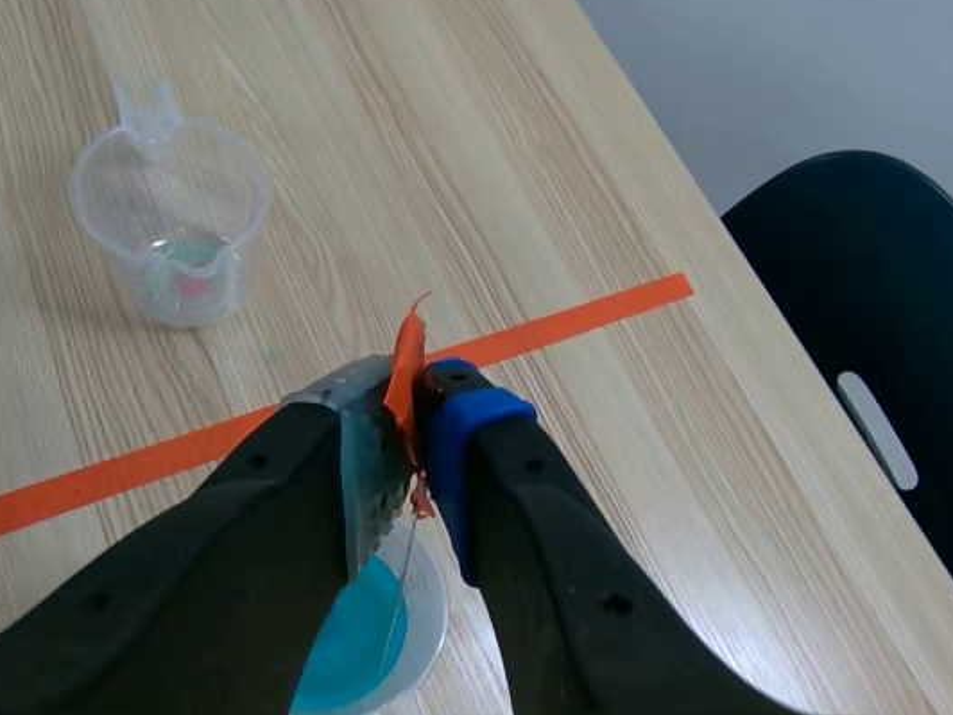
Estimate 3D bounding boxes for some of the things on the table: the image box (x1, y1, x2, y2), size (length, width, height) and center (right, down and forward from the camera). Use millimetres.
clear plastic measuring cup: [70, 82, 270, 326]; [131, 91, 89]; [-164, -86, 401] mm

